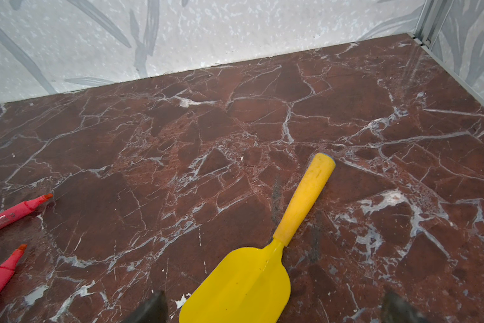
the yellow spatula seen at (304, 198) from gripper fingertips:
0.134 m
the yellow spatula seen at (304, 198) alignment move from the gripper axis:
0.036 m right; 0.028 m down
